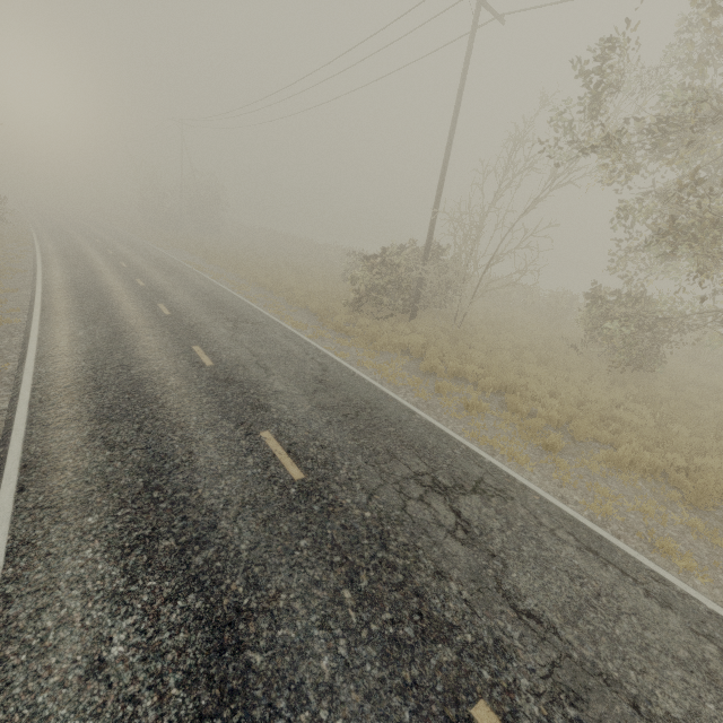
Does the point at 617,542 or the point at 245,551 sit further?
the point at 617,542

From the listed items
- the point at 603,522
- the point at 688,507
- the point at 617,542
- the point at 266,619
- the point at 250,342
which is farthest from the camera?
the point at 250,342

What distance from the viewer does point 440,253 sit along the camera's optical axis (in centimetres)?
1811

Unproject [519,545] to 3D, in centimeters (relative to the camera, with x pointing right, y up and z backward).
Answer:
(225, -262, -515)

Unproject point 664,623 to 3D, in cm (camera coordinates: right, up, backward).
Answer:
(364, -314, -434)

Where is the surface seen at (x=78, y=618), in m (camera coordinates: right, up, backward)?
(-2.88, -2.61, -3.68)

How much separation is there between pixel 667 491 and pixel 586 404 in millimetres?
3514

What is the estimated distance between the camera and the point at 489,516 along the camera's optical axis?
18.4 ft

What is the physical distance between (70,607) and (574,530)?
6.61 m

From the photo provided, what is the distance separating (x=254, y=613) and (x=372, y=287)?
14370 mm

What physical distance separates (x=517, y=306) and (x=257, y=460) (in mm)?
20238

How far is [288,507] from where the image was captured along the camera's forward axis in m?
5.25

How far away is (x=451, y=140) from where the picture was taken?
1429 cm

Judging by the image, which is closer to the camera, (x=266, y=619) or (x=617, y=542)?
(x=266, y=619)

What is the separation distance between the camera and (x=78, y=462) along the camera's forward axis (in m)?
5.72

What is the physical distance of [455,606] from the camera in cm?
417

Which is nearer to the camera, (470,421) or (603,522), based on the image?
(603,522)

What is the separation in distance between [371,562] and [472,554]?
4.65 ft

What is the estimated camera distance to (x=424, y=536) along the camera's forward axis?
16.6 feet

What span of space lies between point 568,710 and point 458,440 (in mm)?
4596

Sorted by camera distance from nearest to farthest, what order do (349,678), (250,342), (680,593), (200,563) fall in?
(349,678) → (200,563) → (680,593) → (250,342)

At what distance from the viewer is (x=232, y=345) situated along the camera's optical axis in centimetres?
1095
